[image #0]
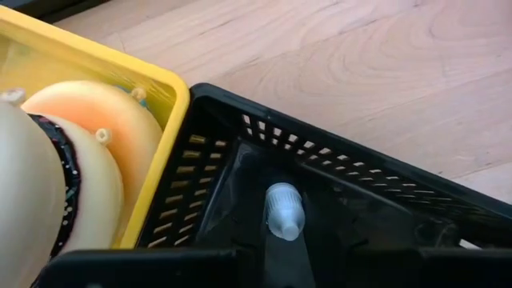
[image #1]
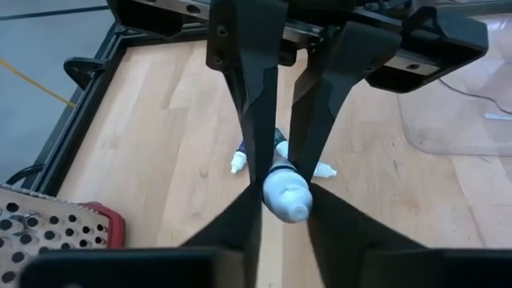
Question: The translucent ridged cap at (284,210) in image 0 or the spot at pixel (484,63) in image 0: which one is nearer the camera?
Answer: The translucent ridged cap at (284,210) in image 0, by the look of it.

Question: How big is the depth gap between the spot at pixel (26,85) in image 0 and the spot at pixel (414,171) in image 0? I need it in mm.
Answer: Around 67 mm deeper.

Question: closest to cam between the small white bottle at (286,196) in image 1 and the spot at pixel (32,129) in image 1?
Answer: The small white bottle at (286,196) in image 1, I think.

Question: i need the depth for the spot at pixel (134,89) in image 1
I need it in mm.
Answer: It's 424 mm away.

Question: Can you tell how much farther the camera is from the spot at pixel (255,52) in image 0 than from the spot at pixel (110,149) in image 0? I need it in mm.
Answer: by 35 mm

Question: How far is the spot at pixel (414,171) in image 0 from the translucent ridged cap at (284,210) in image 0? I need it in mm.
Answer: 48 mm

